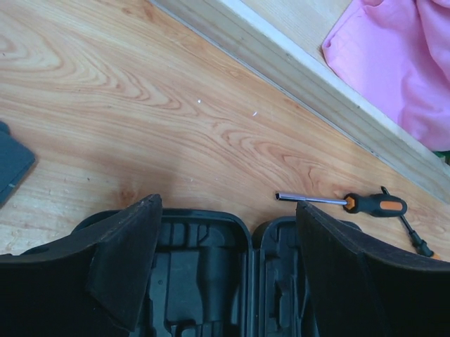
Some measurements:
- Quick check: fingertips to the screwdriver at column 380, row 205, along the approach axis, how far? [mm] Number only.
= 104
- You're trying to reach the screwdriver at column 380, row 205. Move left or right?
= right
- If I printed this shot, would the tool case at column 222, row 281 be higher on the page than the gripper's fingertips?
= no
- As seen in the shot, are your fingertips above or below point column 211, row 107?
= below
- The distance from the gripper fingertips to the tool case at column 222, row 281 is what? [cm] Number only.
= 11.4
